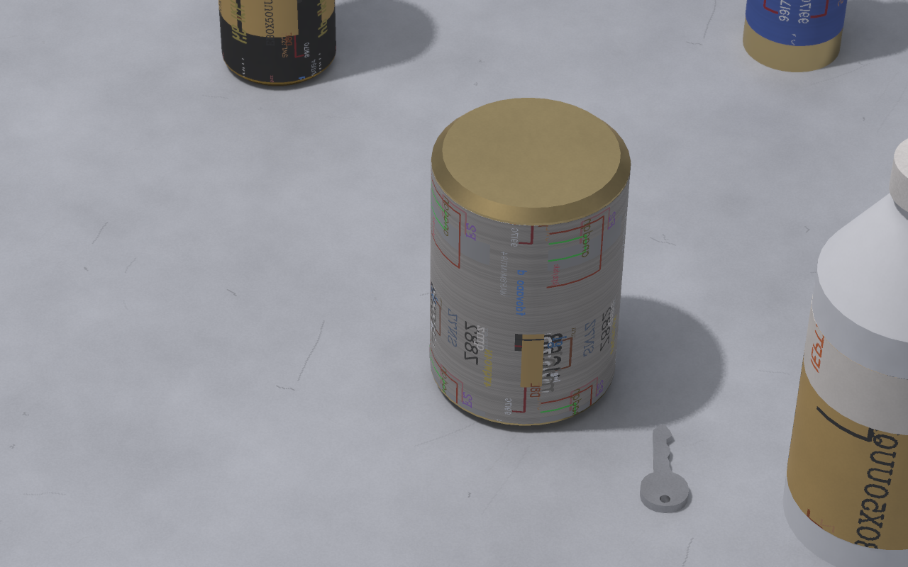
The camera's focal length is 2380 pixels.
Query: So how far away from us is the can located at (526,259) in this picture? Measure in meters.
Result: 0.866 m
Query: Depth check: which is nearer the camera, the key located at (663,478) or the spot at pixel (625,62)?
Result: The key located at (663,478)
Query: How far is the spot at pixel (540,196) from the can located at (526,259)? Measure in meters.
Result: 0.024 m
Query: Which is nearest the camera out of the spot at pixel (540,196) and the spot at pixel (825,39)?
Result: The spot at pixel (540,196)
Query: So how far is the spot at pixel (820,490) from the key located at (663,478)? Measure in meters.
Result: 0.068 m
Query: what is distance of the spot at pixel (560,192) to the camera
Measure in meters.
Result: 0.862 m
